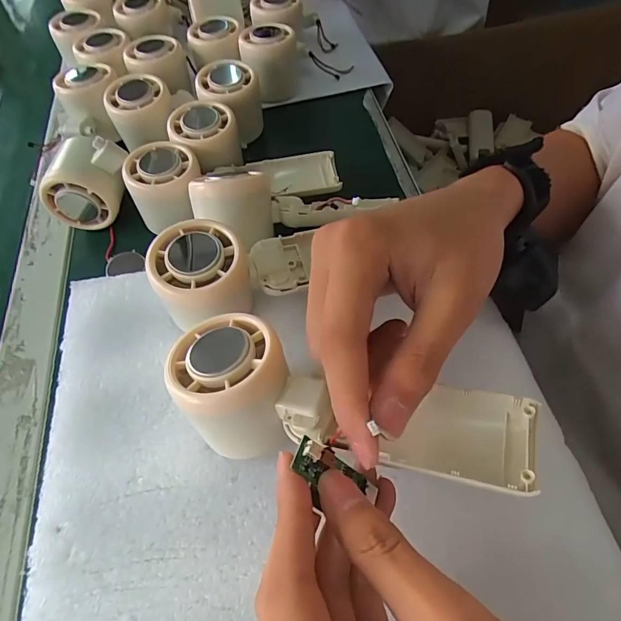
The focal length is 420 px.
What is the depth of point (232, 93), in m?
0.370
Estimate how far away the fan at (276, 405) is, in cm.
19.8
